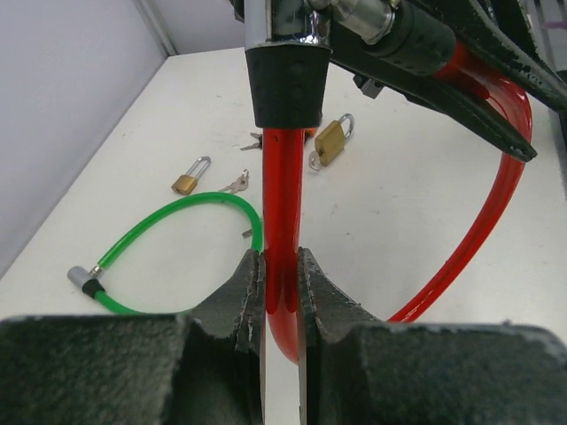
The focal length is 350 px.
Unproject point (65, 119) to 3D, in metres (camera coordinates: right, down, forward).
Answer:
(-0.387, -0.170, 0.607)

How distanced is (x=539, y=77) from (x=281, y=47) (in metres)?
0.08

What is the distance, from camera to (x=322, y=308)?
84 mm

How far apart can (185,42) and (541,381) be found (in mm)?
913

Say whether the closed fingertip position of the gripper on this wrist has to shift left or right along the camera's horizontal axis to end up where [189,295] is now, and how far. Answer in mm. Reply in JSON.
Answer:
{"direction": "left", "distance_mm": 110}

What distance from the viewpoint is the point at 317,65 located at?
9.2 centimetres

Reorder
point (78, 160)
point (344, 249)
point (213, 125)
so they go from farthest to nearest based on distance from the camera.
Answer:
1. point (78, 160)
2. point (213, 125)
3. point (344, 249)

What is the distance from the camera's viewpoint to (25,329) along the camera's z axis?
3.3cm

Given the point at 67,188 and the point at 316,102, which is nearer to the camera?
the point at 316,102

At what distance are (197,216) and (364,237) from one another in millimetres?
225

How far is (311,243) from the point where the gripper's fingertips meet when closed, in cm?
25.2

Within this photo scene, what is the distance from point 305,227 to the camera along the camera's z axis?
1.363 feet

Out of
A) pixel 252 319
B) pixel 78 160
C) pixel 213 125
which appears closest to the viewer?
pixel 252 319

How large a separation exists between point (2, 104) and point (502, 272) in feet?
2.28

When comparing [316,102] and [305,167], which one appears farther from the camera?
[305,167]

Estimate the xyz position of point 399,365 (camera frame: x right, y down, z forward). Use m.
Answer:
(0.011, 0.014, 0.032)

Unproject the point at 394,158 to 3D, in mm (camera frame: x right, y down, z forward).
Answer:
(141, -74, 441)

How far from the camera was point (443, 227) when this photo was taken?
36.8 centimetres

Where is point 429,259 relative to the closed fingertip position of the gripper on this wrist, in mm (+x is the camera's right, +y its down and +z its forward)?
(147, 27, 202)

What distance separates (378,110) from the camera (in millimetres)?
501

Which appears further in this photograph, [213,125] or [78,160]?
[78,160]

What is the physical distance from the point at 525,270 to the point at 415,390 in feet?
1.19

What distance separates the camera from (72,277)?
1.446 feet

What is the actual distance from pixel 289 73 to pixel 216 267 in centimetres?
34.7

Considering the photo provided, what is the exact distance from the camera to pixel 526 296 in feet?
1.01

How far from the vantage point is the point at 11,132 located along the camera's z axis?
20.90 inches

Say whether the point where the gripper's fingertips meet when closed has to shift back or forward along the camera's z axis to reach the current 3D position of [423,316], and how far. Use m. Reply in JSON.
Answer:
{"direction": "forward", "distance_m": 0.174}
